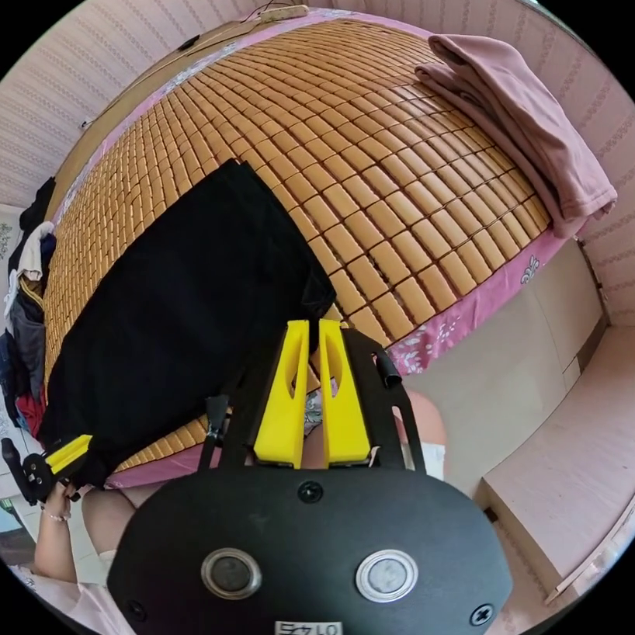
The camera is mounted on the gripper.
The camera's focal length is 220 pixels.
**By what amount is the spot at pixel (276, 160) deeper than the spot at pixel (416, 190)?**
35 mm.

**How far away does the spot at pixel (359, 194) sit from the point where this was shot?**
237 mm.

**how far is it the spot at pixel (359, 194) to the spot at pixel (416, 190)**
72 mm.

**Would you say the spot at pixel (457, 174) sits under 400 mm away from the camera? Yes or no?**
Yes.

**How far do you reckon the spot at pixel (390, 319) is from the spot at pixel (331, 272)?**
81 mm.

